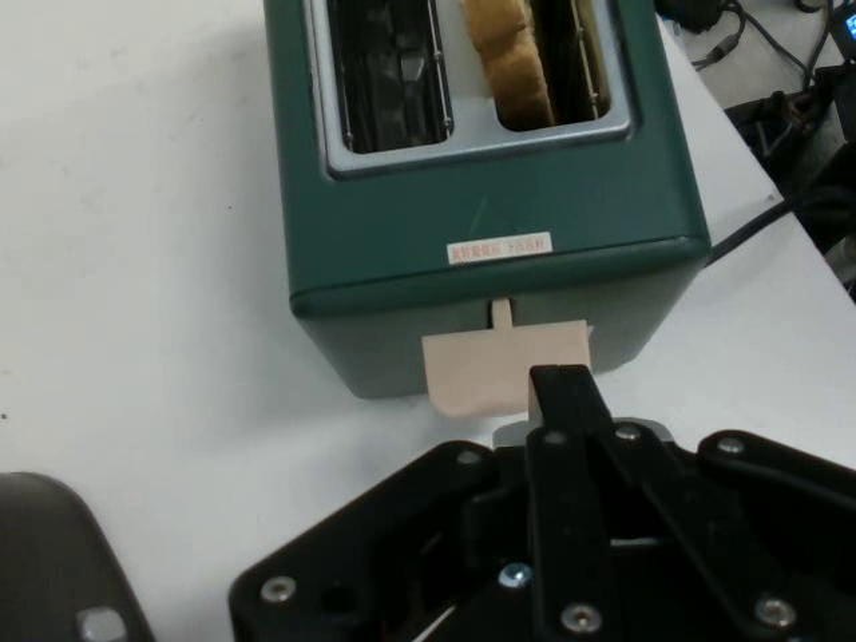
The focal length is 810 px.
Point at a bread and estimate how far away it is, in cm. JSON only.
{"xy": [500, 26], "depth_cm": 22.4}
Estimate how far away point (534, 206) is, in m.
0.236
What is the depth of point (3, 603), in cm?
27.9
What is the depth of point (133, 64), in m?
0.449
